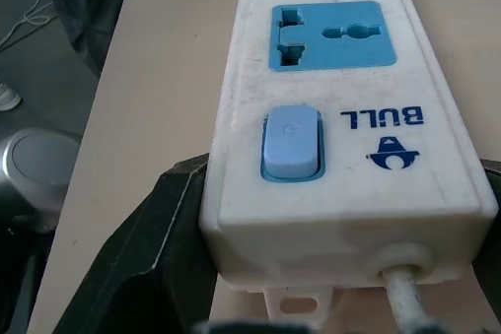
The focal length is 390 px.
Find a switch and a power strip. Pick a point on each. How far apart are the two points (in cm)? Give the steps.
Switch: at (290, 141), depth ~ 7.7 cm
Power strip: at (345, 177), depth ~ 7.4 cm
Offset in the image plane ~ 1.3 cm
Depth offset = 7.7 - 7.4 = 0.3 cm
Distance = sqrt(offset in the image plane**2 + depth offset**2) = sqrt(1.3**2 + 0.3**2) = 1.3 cm
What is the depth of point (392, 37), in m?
0.10
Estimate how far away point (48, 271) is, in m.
0.12
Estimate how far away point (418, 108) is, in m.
0.09
